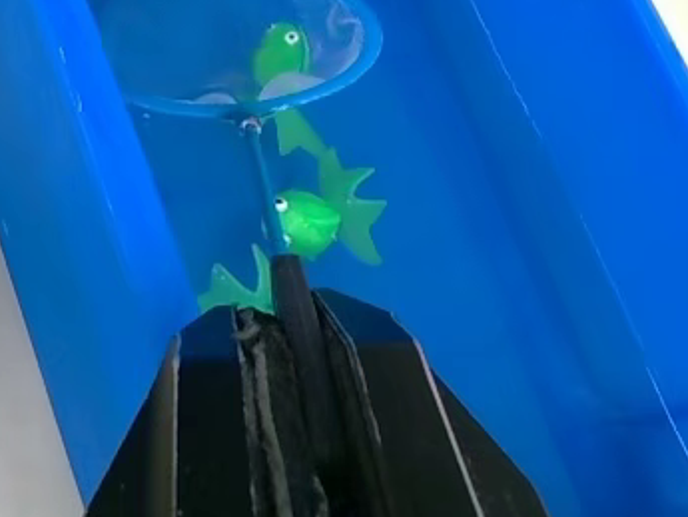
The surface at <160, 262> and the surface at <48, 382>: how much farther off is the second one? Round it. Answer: 5 cm farther.
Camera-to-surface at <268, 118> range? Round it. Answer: 21 cm, roughly.
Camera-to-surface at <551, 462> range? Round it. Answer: Close to 24 cm.
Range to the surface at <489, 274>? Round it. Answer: The depth is 25 cm.
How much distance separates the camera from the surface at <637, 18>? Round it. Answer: The camera is 24 cm from the surface at <637, 18>.
